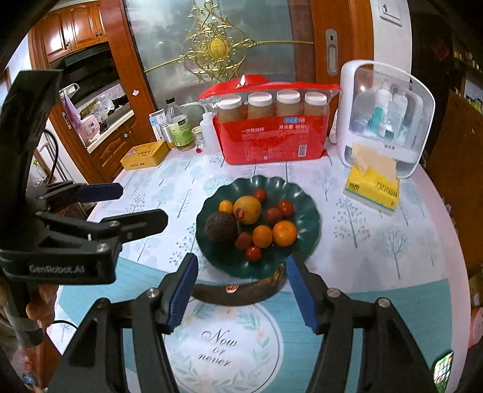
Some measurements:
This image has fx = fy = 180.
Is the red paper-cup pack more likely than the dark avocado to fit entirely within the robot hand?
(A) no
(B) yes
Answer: (A)
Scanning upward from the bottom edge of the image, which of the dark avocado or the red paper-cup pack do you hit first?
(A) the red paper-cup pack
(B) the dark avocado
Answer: (B)
